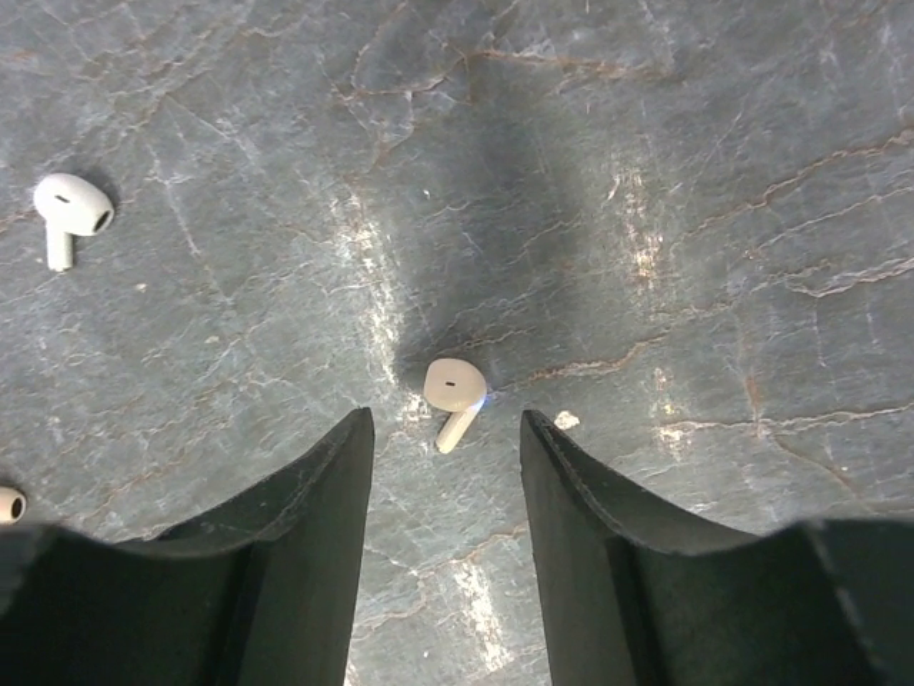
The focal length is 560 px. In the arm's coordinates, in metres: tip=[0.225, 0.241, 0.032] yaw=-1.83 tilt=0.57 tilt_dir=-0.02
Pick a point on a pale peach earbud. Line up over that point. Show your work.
Pale peach earbud: at (454, 390)
Spot straight below the gripper: (455, 397)
Error right in the image ≈ -0.001 m
Error up in the image ≈ 0.002 m
Image right, in the arm's axes = (cos(yaw), sin(yaw)) = (cos(-1.83), sin(-1.83)) = (-0.256, -0.967)
Image up, in the arm's axes = (-sin(yaw), cos(yaw)) = (0.967, -0.256)
Move = error right * image right + error up * image up = -0.001 * (-0.256, -0.967) + 0.002 * (0.967, -0.256) = (0.002, 0.000) m
New position = tip + move = (0.225, 0.241) + (0.002, 0.000) = (0.227, 0.241) m
Distance to move = sqrt(0.002^2 + 0.000^2) = 0.002 m
Lined up before moving (within 0.02 m)? 0.002 < 0.02, so yes
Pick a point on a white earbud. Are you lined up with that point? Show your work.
White earbud: at (70, 207)
Spot straight below the gripper: (455, 397)
Error right in the image ≈ -0.106 m
Error up in the image ≈ 0.055 m
Image right, in the arm's axes = (cos(yaw), sin(yaw)) = (cos(-1.83), sin(-1.83)) = (-0.256, -0.967)
Image up, in the arm's axes = (-sin(yaw), cos(yaw)) = (0.967, -0.256)
Move = error right * image right + error up * image up = -0.106 * (-0.256, -0.967) + 0.055 * (0.967, -0.256) = (0.080, 0.088) m
New position = tip + move = (0.225, 0.241) + (0.080, 0.088) = (0.305, 0.329) m
Distance to move = sqrt(0.080^2 + 0.088^2) = 0.119 m
Lined up (within 0.02 m)? 0.119 >= 0.02, so no
